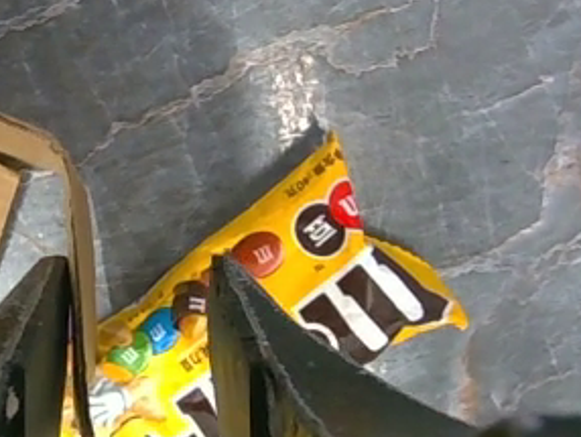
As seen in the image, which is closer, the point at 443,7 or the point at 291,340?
the point at 291,340

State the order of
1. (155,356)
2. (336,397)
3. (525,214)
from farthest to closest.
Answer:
(525,214) → (155,356) → (336,397)

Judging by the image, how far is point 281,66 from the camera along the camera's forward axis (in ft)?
0.693

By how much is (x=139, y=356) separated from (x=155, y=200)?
0.042m

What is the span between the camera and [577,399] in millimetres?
240

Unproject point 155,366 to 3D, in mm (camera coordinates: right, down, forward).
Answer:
(-35, 38, 203)

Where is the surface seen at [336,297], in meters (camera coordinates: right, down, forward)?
(0.010, 0.018, 0.192)

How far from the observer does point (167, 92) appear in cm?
20.9

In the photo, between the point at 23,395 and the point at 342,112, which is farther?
the point at 342,112

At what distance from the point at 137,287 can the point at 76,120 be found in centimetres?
4.9

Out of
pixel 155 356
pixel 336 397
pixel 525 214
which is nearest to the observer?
pixel 336 397

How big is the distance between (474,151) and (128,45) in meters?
0.096

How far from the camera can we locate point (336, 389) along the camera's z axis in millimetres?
91

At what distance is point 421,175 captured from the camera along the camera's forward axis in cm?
22.2

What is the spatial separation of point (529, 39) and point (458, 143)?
3.2 cm

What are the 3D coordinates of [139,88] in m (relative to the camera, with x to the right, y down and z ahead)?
(-0.040, -0.035, 0.208)

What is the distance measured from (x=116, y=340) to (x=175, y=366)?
18 millimetres

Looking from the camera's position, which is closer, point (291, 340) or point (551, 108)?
point (291, 340)

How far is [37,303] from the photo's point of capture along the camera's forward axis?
118 millimetres

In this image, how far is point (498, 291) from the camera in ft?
0.758

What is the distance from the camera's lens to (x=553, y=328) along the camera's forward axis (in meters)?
0.235

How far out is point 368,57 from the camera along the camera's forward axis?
0.701 feet

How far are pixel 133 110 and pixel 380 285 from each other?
0.079 meters
